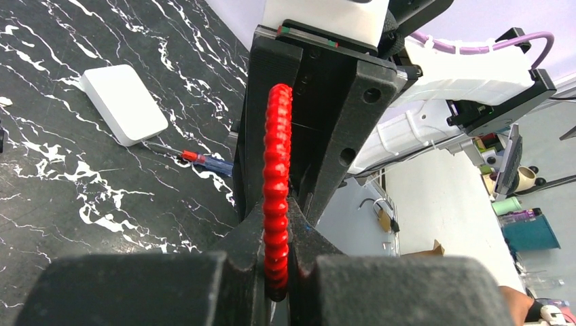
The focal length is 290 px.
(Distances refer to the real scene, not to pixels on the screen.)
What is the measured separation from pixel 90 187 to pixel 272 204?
345 mm

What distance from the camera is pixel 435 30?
2.084 ft

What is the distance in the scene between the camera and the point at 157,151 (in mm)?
423

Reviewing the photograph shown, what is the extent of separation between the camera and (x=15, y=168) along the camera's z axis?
0.29 meters

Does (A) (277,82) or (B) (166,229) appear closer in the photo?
(A) (277,82)

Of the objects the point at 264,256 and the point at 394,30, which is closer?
the point at 264,256

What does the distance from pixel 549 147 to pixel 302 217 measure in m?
3.45

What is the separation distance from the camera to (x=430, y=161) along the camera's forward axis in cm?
305.2

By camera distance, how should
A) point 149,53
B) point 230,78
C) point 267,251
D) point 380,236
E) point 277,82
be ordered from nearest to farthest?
point 267,251
point 277,82
point 149,53
point 230,78
point 380,236

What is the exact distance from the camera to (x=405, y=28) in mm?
206

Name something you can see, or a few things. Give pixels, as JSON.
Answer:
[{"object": "mug", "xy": [523, 177]}]

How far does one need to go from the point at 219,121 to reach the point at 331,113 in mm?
420

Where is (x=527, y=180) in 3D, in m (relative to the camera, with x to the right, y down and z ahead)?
(2.089, 0.130, 2.473)

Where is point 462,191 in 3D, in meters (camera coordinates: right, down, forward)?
(1.623, 0.229, 2.633)

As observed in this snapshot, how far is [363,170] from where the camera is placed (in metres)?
0.56

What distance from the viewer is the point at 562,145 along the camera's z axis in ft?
8.35

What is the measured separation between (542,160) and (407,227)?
1.31m

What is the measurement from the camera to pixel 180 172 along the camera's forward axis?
0.44 metres
